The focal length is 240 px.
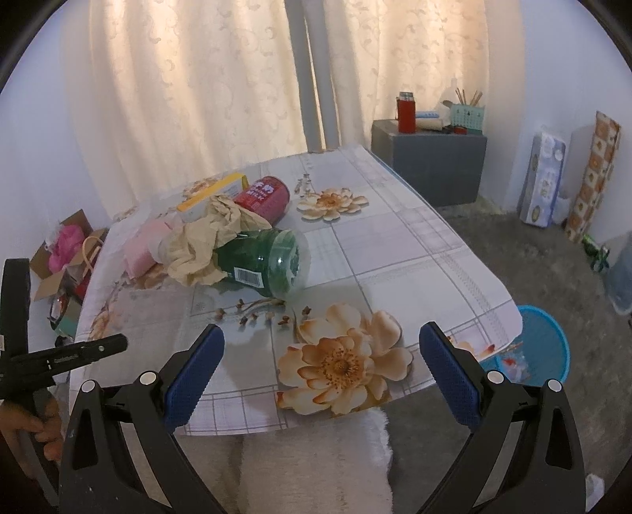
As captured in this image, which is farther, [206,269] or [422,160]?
[422,160]

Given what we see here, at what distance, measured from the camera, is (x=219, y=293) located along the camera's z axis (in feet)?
0.875

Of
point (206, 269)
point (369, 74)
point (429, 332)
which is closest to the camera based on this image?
point (429, 332)

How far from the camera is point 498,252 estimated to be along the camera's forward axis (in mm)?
853

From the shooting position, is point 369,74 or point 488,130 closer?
point 369,74

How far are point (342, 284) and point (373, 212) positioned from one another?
0.466 ft

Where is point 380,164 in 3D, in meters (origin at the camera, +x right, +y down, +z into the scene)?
(0.119, -0.198, 0.470)

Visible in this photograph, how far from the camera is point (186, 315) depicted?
247 millimetres

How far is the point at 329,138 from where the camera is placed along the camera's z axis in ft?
3.355

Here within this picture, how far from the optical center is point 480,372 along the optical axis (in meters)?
0.064

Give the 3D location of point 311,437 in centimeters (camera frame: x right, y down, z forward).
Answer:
(-0.9, 14.1, 15.5)

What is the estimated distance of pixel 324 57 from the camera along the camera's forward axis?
2.412 ft

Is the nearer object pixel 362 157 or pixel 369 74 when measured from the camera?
pixel 362 157

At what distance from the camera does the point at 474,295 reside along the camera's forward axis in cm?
21.7

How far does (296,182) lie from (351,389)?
376 mm

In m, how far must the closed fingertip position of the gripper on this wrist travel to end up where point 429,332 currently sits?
0.057

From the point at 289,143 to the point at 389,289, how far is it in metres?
1.030

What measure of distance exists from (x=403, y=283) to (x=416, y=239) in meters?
0.079

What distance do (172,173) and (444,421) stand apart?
147.4 centimetres

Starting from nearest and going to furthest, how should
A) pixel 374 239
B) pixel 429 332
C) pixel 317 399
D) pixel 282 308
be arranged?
pixel 429 332 → pixel 317 399 → pixel 282 308 → pixel 374 239

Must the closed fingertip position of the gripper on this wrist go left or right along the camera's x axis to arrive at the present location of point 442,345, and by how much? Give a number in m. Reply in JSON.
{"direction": "right", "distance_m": 0.046}

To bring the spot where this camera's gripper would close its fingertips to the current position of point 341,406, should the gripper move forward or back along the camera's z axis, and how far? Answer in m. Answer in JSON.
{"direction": "forward", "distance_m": 0.036}

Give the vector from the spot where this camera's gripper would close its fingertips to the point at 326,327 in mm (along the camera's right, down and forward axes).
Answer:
(2, 25, 89)

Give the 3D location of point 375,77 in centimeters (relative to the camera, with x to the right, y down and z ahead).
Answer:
(24.3, -84.2, 87.4)

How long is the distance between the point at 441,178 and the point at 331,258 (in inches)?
38.60

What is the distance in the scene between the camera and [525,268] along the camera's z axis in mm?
766

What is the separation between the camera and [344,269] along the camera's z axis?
27.2 centimetres
